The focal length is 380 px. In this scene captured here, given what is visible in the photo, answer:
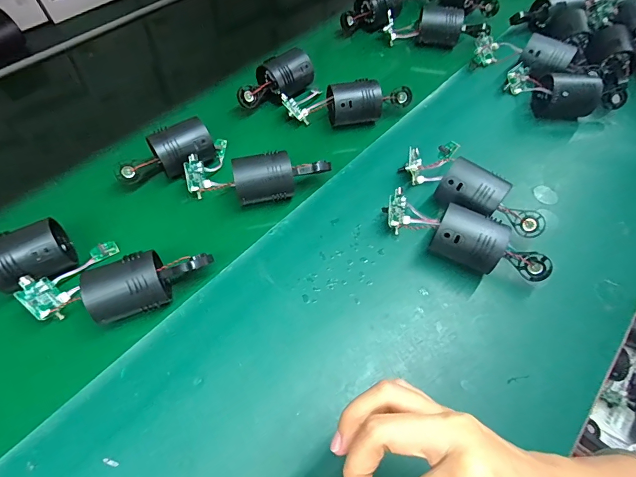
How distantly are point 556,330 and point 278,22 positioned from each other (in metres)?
0.922

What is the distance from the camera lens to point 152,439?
0.312 m

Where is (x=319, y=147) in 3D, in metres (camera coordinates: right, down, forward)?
(0.003, -0.139, 0.573)

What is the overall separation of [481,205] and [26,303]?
467 mm

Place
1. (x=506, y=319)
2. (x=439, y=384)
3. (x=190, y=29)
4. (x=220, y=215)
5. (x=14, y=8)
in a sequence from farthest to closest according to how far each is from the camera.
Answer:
1. (x=190, y=29)
2. (x=14, y=8)
3. (x=220, y=215)
4. (x=506, y=319)
5. (x=439, y=384)

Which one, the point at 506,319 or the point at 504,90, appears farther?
the point at 504,90

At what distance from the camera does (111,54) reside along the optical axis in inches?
30.35

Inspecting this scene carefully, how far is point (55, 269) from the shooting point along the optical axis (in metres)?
0.381

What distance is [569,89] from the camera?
1.698 feet

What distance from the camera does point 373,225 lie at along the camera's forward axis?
0.435 m

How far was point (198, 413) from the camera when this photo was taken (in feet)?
1.068

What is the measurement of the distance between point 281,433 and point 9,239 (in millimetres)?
321

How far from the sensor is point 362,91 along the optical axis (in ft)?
1.619

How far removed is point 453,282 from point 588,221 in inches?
7.94

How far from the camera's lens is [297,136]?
565mm

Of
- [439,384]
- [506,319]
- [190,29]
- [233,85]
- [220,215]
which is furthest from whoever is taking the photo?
[190,29]

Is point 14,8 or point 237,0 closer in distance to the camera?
point 14,8

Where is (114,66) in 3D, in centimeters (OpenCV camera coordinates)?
(-42.8, -36.1, 79.2)

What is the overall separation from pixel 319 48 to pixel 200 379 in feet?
2.094

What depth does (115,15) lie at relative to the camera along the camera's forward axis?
0.706 m

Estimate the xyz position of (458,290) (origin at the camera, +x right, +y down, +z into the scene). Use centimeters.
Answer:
(14.7, 5.4, 39.4)

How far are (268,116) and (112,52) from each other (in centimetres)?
45.6

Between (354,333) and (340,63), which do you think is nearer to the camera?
(354,333)
